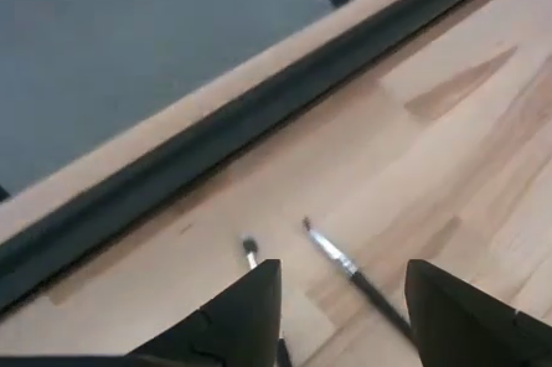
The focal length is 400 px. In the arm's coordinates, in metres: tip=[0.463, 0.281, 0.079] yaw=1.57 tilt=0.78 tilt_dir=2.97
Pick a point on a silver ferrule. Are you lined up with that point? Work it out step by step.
Silver ferrule: at (335, 254)
Going straight down, the gripper lands at: (308, 321)
Offset right in the image ≈ 0.013 m
Offset up in the image ≈ 0.032 m
Image right, in the arm's axes = (cos(yaw), sin(yaw)) = (cos(1.57), sin(1.57)) = (0.001, 1.000)
Image up, in the arm's axes = (-sin(yaw), cos(yaw)) = (-1.000, 0.001)
Move = offset right · image right + offset up · image up = 0.013 · (0.001, 1.000) + 0.032 · (-1.000, 0.001) = (-0.032, 0.013) m
Target = tip + move = (0.463, 0.281) + (-0.032, 0.013) = (0.431, 0.294) m
Distance to move = √((-0.032)² + 0.013²) = 0.035 m
Lined up (within 0.02 m)? 0.035 ≥ 0.02, so no
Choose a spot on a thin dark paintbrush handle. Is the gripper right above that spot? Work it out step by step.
Thin dark paintbrush handle: at (360, 280)
Going straight down, the gripper lands at: (308, 321)
Offset right in the image ≈ 0.025 m
Offset up in the image ≈ 0.020 m
Image right, in the arm's axes = (cos(yaw), sin(yaw)) = (cos(1.57), sin(1.57)) = (0.001, 1.000)
Image up, in the arm's axes = (-sin(yaw), cos(yaw)) = (-1.000, 0.001)
Move = offset right · image right + offset up · image up = 0.025 · (0.001, 1.000) + 0.020 · (-1.000, 0.001) = (-0.020, 0.025) m
Target = tip + move = (0.463, 0.281) + (-0.020, 0.025) = (0.443, 0.306) m
Distance to move = √((-0.020)² + 0.025²) = 0.032 m
Lined up (within 0.02 m)? 0.032 ≥ 0.02, so no
